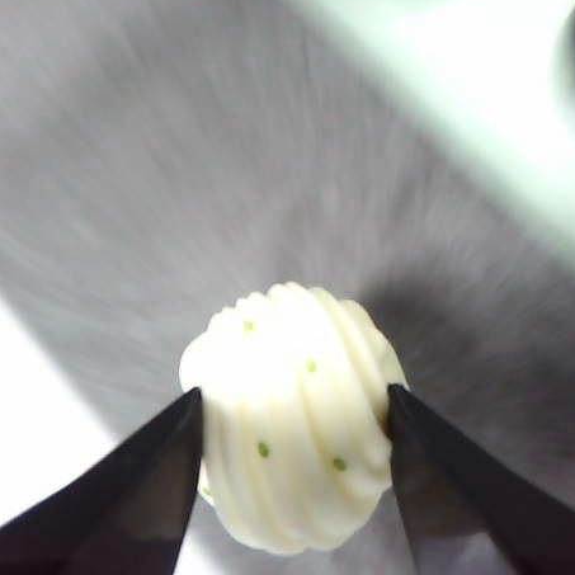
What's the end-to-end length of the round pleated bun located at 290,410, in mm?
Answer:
Around 56 mm, longest side.
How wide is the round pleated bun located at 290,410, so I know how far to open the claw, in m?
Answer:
Around 0.037 m across.
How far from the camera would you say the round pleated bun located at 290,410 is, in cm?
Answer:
It's about 11.0 cm away.
